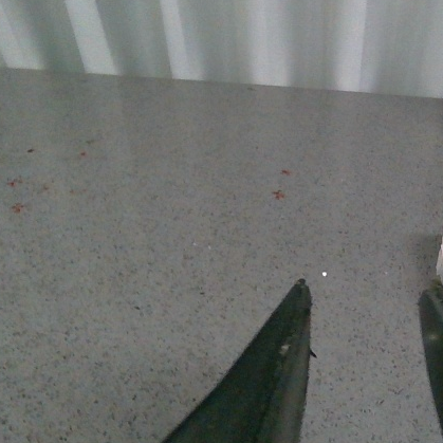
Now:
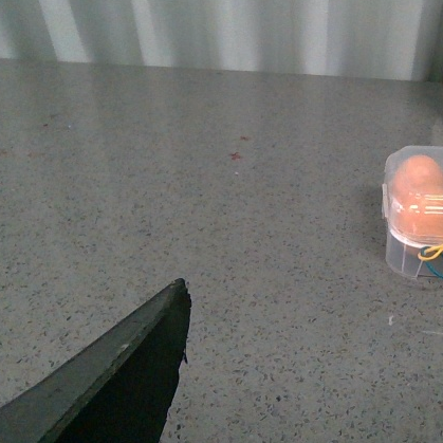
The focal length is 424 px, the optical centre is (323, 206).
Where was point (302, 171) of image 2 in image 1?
[349, 214]
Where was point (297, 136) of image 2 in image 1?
[339, 170]
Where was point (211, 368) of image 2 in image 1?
out of view
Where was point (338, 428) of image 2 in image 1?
out of view
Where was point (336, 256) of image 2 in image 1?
[395, 322]
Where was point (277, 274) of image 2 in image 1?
[338, 345]
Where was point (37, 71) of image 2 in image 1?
[67, 84]
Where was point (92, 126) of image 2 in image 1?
[130, 154]
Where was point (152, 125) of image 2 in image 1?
[190, 154]
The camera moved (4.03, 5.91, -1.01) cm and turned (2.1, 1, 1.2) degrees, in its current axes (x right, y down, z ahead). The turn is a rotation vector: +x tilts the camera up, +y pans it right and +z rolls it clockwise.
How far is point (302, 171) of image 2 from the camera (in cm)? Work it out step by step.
In image 1: (349, 214)
Lens distortion: small
With the camera's turn undone = (349, 214) rotated by (-2.1, -1, -1.2) degrees = (342, 229)
Parallax in y = 229 − 171 = 58 px
Pixels from centre = 229 − 206 = 23 px
Depth = (focal length × move down − pixels from centre × move ahead) ÷ parallax = (424 × 5.91 − 23 × (-1.01)) ÷ 58 = (2505.84 − (-23.23)) ÷ 58 = 2529.07 ÷ 58 = 43.6 cm
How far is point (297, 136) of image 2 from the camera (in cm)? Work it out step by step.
In image 1: (339, 170)
Lens distortion: small
With the camera's turn undone = (339, 170) rotated by (-2.1, -1, -1.2) degrees = (331, 185)
Parallax in y = 185 − 136 = 49 px
Pixels from centre = 185 − 206 = -21 px
Depth = (focal length × move down − pixels from centre × move ahead) ÷ parallax = (424 × 5.91 − (-21) × (-1.01)) ÷ 49 = (2505.84 − 21.21) ÷ 49 = 2484.63 ÷ 49 = 50.7 cm
